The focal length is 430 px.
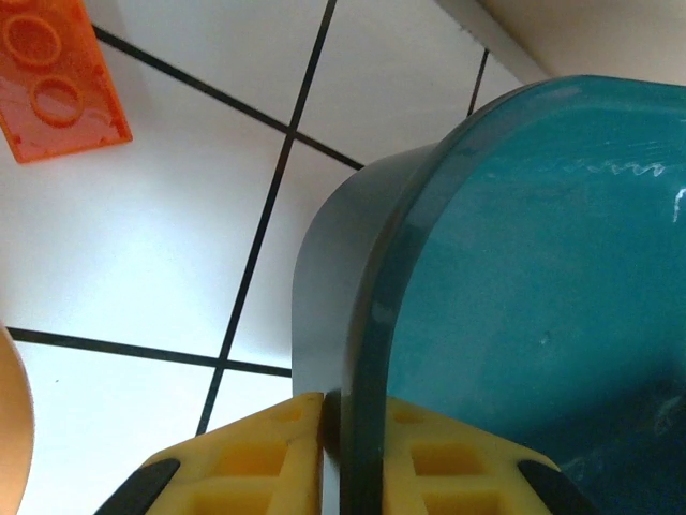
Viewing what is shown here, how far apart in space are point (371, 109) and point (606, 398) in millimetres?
174

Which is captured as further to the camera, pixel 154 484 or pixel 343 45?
pixel 343 45

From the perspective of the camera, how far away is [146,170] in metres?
0.149

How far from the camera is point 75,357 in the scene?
0.467ft

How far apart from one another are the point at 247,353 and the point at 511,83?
22.0 cm

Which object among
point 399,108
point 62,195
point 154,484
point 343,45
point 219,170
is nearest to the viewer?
point 154,484

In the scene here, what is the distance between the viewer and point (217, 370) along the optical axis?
171 mm

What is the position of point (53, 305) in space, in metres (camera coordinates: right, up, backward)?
(-0.094, -0.015, -0.137)

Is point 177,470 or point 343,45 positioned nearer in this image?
point 177,470

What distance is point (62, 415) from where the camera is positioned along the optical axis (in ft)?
0.466

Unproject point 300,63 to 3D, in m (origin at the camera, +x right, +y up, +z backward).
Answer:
(-0.017, 0.083, -0.178)

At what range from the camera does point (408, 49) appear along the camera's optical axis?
0.687 ft

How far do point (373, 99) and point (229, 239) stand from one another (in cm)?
9.6

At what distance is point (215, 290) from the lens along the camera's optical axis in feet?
0.550

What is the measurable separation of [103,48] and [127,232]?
6.0cm

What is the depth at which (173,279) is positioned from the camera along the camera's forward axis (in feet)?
0.518

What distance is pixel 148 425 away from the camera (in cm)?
15.8
